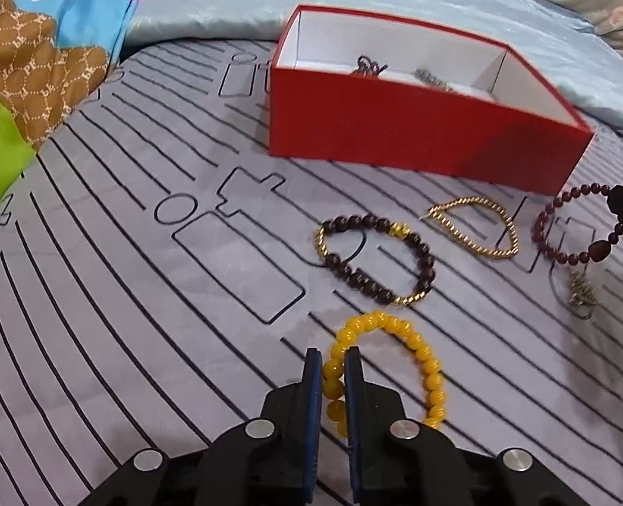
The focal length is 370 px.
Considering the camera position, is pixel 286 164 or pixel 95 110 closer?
pixel 286 164

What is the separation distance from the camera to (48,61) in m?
0.29

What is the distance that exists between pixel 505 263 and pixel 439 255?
0.04m

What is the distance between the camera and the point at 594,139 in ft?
1.07

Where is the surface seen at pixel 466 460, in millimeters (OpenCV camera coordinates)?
(32, 44, 64)

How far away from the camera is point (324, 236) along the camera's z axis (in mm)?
199

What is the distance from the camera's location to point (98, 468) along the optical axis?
115 millimetres

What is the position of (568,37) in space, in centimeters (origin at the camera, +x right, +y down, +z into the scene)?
(66.5, -58.2, 66.2)

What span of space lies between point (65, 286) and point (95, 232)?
0.04 meters

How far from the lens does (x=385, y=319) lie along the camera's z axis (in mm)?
163

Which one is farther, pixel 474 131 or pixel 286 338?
pixel 474 131

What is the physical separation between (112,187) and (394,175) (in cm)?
18.7

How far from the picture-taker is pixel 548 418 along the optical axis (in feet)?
0.46

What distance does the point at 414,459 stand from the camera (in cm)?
6.3

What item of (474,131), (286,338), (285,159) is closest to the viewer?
(286,338)

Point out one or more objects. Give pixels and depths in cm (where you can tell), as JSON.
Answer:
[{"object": "yellow bead bracelet", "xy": [409, 353]}, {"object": "gold chain bracelet", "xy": [478, 228]}, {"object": "lilac sheet", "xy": [106, 305], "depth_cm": 16.1}]

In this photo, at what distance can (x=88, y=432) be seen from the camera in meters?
0.12

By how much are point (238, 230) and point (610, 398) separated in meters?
0.24
